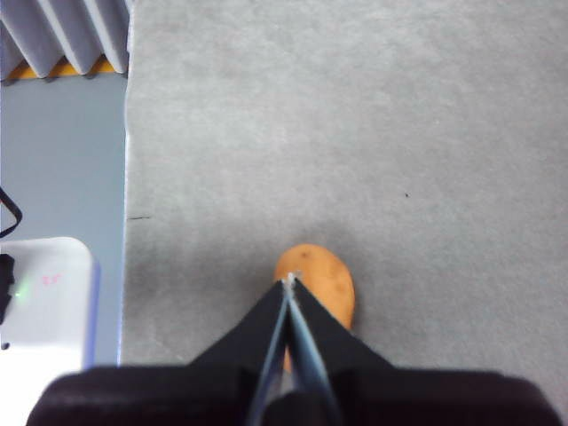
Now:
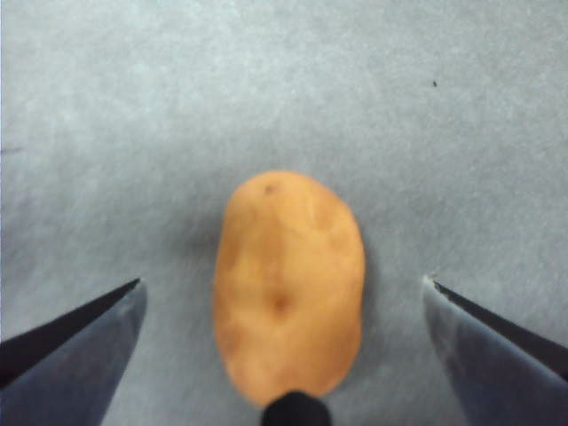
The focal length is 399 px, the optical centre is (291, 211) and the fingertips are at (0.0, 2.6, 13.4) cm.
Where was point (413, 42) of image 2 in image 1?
[395, 167]
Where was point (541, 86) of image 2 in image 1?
[476, 201]
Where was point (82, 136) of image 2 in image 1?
[188, 211]
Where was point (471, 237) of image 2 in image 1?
[422, 293]
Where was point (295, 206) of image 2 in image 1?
[318, 265]
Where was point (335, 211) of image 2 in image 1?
[340, 270]
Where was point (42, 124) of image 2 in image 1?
[163, 202]
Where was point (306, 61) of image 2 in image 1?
[327, 175]
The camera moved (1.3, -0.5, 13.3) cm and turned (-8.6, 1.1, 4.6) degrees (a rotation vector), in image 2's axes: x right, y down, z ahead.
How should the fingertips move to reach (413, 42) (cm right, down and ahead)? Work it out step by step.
Same point in image 1: (395, 167)
Lens distortion: small
Without the rotation = (395, 167) rotated by (8.6, -1.1, -4.6) degrees = (383, 97)
Parallax in y = 97 − 42 = 55 px
Pixels from centre = 97 − 211 = -114 px
Depth = (focal length × move down − pixels from centre × move ahead) / parallax = (399 × (-0.5) − (-114) × 13.3) / 55 = (-199.5 − (-1516.2)) / 55 = 1316.7 / 55 = 23.9 cm
Right of the camera = (x − centre x) × depth / focal length = (413 − 291) × 23.9 / 399 = 7.3 cm
Down from the camera = (y − centre y) × depth / focal length = (42 − 211) × 23.9 / 399 = -10.1 cm
From the fingertips = (right, down, depth) − fingertips = (7.3, -10.1, 23.9) − (0.0, 2.6, 13.4) = (7.3, -12.7, 10.5) cm
Would closing now pinch that exact spot? no
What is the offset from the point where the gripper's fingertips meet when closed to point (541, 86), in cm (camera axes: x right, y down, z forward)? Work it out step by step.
Same point in image 1: (476, 201)
Lens distortion: small
Without the rotation = (476, 201) rotated by (8.6, -1.1, -4.6) degrees = (466, 126)
Parallax in x = 466 − 541 = -75 px
Pixels from centre = 466 − 291 = 175 px
Depth = (focal length × move right − pixels from centre × move ahead) / parallax = (399 × 1.3 − 175 × 13.3) / (-75) = (518.7 − 2327.5) / (-75) = -1808.8 / (-75) = 24.1 cm
Right of the camera = (x − centre x) × depth / focal length = (541 − 291) × 24.1 / 399 = 15.1 cm
Down from the camera = (y − centre y) × depth / focal length = (86 − 211) × 24.1 / 399 = -7.6 cm
From the fingertips = (right, down, depth) − fingertips = (15.1, -7.6, 24.1) − (0.0, 2.6, 13.4) = (15.1, -10.2, 10.7) cm
Would closing now pinch that exact spot? no
